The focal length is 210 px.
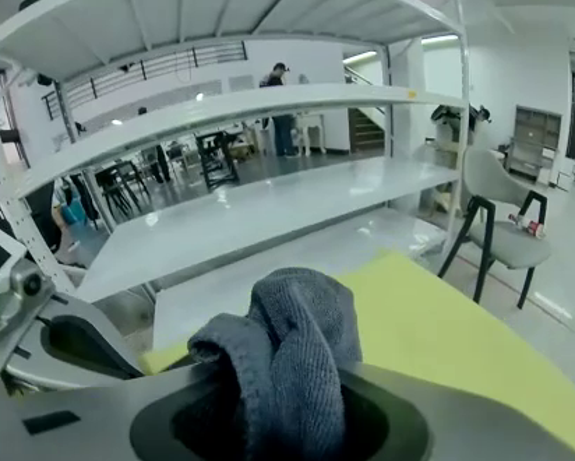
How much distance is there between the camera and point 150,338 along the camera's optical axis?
1114 millimetres

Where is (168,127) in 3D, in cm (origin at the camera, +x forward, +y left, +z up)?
(45.9, 29.0, 25.9)

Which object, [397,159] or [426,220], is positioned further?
[426,220]

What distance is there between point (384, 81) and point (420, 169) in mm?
762

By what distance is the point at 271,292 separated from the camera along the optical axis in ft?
0.313

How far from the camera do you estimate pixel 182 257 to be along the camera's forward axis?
1.954ft

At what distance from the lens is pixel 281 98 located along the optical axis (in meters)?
0.548

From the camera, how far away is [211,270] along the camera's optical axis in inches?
52.01

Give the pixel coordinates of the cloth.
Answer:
(288,356)

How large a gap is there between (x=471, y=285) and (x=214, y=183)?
327.1 centimetres

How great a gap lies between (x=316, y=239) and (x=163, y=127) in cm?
120.1

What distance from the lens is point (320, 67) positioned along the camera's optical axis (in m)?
3.206

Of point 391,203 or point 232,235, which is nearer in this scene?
point 232,235

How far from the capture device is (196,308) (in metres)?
1.038

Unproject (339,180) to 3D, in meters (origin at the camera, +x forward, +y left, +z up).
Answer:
(1.049, -0.263, 0.252)

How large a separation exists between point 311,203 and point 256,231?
0.268 meters

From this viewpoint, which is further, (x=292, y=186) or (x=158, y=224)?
(x=292, y=186)

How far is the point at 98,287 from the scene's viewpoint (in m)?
0.500
